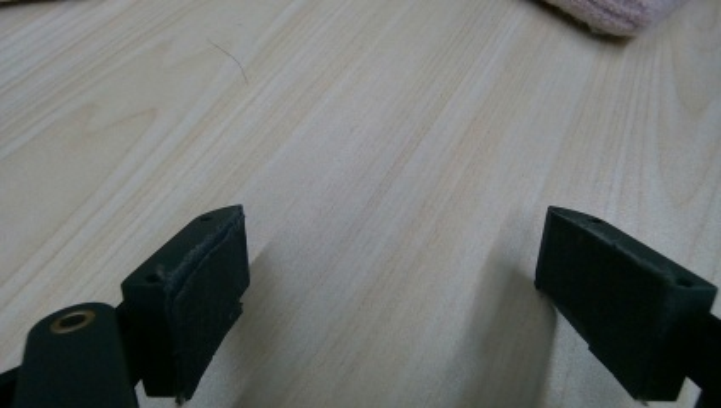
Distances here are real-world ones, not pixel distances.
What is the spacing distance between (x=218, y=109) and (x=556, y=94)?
0.410ft

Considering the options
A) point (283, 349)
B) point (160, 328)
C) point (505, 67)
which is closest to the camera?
point (160, 328)

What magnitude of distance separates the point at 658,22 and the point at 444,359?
6.71 inches

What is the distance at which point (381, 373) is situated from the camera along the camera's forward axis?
0.307ft

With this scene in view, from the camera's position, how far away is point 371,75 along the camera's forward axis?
141mm

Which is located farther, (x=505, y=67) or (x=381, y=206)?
(x=505, y=67)

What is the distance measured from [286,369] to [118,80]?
123 mm

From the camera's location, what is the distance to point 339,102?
13.5cm

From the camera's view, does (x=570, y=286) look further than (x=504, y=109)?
No

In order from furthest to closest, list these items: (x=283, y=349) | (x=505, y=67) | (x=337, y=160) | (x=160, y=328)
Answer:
(x=505, y=67)
(x=337, y=160)
(x=283, y=349)
(x=160, y=328)

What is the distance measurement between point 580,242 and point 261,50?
0.131m

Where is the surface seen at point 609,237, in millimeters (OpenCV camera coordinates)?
(49, 7, 73)

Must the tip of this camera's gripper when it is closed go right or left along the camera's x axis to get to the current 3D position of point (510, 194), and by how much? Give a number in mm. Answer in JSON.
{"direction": "right", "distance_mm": 38}

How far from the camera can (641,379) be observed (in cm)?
6.5

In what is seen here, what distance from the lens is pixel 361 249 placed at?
0.109 meters

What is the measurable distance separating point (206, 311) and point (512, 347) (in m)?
0.076

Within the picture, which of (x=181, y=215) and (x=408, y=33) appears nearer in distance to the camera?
(x=181, y=215)

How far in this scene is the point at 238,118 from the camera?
0.130m

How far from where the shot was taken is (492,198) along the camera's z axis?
11.7cm

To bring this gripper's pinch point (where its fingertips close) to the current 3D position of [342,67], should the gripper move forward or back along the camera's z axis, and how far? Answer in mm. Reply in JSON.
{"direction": "forward", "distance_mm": 30}

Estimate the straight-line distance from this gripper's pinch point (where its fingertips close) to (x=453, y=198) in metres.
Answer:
0.022

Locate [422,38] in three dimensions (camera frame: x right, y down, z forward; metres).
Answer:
(0.025, -0.068, 0.151)

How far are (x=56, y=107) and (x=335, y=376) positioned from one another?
0.442 feet

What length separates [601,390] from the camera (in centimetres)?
9.2

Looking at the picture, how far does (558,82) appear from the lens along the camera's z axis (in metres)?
0.140

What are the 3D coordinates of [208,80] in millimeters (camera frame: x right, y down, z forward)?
(-57, -47, 139)

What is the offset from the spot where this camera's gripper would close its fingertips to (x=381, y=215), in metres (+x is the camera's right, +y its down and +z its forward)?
(-0.003, -0.004, 0.000)
